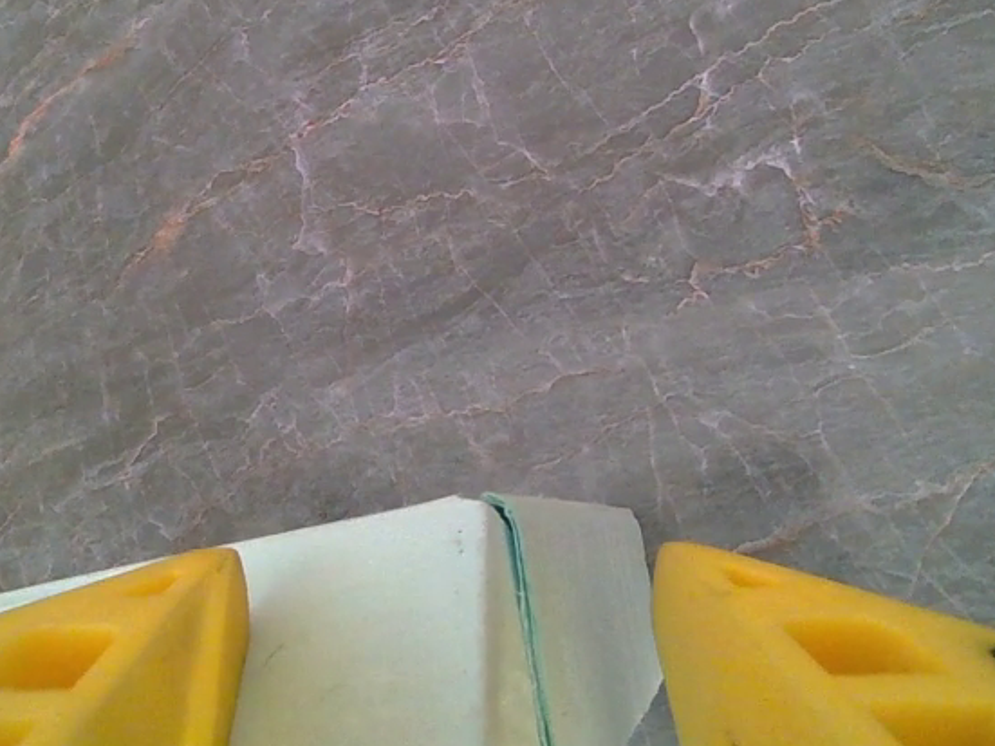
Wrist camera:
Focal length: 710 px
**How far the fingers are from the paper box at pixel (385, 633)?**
11 millimetres

